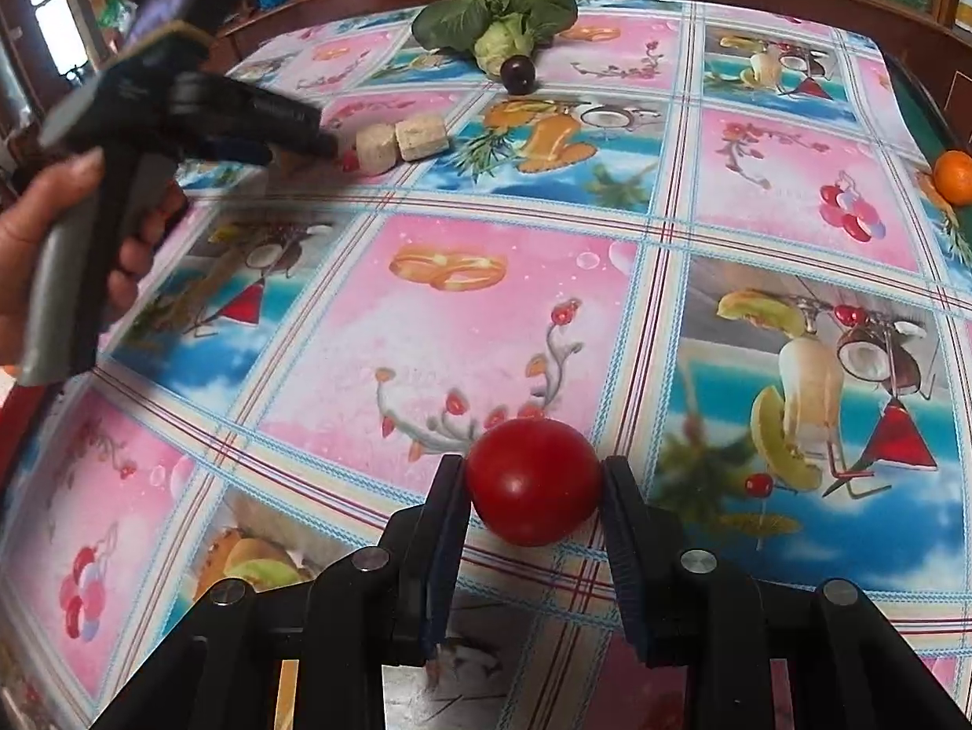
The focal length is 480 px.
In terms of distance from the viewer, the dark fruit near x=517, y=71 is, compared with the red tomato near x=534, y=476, farther.
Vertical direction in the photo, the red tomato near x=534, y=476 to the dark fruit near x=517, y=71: up.
